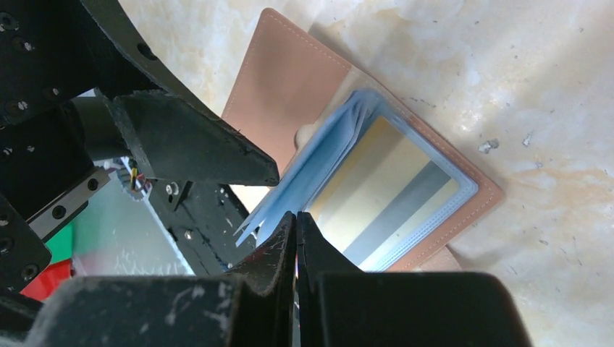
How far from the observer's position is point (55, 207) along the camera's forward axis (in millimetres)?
135

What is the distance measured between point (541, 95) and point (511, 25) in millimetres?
32

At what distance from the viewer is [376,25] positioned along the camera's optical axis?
0.164 metres

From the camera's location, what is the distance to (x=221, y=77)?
248 mm

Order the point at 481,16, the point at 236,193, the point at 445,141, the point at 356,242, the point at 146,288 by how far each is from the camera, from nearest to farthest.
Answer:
the point at 146,288 < the point at 481,16 < the point at 445,141 < the point at 356,242 < the point at 236,193

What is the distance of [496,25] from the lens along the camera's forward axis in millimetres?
133

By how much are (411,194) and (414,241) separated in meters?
0.028

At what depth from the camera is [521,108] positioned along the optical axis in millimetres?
134

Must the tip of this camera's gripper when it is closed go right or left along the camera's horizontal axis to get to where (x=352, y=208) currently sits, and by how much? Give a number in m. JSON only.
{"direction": "right", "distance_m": 0.033}

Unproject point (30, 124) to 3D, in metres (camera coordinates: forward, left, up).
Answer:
(0.129, 0.116, 0.021)

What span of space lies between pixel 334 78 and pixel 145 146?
10.9cm

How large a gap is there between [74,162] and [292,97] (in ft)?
0.407

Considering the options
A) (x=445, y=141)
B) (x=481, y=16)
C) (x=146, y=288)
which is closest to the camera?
(x=146, y=288)

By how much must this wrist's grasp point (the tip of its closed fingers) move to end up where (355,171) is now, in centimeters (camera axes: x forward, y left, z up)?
(4.2, -3.3, 2.3)

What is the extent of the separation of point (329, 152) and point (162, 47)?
0.214 metres

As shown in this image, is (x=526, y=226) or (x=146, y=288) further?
(x=526, y=226)

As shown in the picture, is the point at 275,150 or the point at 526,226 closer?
the point at 526,226

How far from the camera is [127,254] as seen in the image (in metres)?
0.437

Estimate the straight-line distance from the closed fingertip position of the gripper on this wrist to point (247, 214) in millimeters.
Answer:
125

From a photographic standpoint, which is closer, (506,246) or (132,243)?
(506,246)

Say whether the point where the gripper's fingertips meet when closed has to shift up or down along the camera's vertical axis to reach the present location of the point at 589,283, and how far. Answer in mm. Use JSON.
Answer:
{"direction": "down", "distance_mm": 26}

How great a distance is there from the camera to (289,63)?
19.9 centimetres

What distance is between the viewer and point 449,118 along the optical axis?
0.152m

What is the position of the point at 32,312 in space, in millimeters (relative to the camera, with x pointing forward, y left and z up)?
(66, 59, -29)

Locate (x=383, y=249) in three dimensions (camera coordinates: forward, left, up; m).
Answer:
(0.190, -0.046, -0.045)

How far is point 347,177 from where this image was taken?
19.5 centimetres
